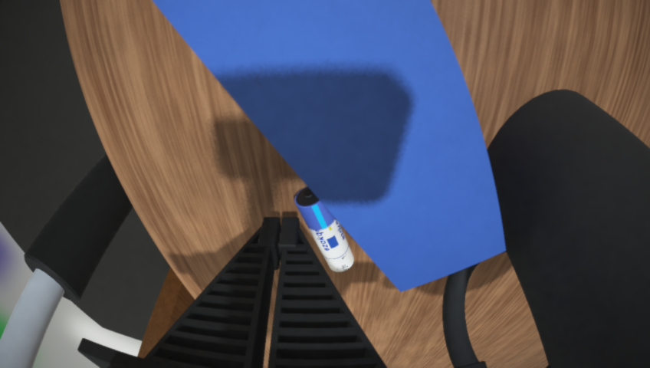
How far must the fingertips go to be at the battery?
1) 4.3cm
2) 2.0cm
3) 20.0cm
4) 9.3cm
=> 2) 2.0cm
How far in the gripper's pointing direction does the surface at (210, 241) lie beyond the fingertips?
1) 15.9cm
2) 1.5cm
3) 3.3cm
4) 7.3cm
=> 2) 1.5cm
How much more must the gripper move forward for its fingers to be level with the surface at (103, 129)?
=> 1.1cm
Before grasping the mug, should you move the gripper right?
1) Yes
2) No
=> 1) Yes
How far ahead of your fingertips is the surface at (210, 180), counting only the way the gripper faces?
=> 1.1cm
